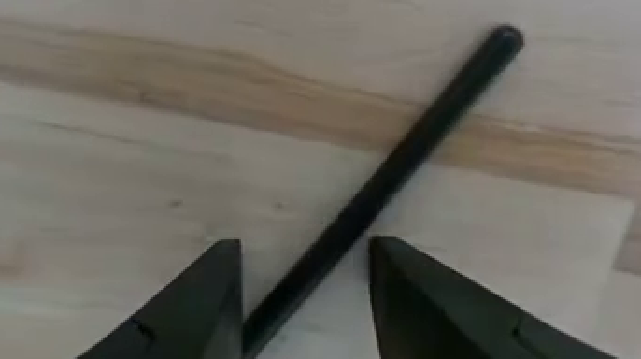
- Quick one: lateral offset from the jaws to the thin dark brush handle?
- right: 28 mm
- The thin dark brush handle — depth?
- 98 mm
